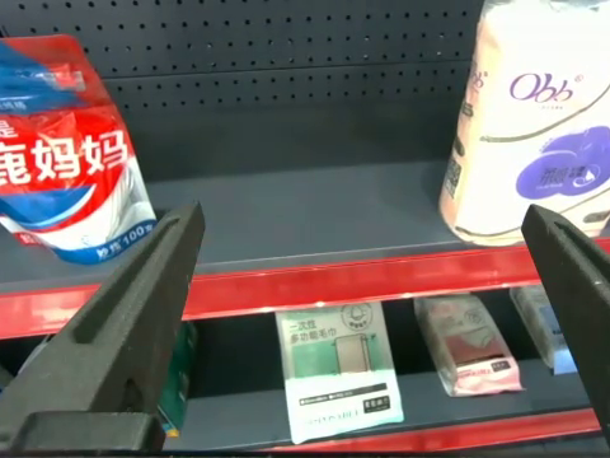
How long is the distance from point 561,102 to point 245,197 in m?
0.28

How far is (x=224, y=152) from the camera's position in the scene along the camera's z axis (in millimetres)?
497

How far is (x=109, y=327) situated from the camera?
8.8 cm

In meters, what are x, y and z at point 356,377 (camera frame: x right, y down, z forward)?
(0.077, 0.222, 0.624)

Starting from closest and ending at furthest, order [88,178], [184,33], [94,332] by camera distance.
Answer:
[94,332], [88,178], [184,33]

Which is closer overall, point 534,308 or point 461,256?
point 461,256

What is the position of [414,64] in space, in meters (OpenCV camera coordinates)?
(0.143, -0.214, 0.543)

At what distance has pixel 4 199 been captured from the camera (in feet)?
1.10

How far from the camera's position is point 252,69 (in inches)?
21.14

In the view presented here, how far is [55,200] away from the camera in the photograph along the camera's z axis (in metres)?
0.34

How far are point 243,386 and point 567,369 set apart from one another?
1.807 feet

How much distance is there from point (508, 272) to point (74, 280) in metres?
0.37

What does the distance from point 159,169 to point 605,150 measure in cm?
42.3

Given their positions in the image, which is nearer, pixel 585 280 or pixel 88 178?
pixel 585 280

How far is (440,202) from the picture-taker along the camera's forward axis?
0.40 metres

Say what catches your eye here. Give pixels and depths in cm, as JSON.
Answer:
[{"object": "red-and-white bag", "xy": [38, 152], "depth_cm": 32.0}]

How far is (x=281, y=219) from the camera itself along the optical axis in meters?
0.40

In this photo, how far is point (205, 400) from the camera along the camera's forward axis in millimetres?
664
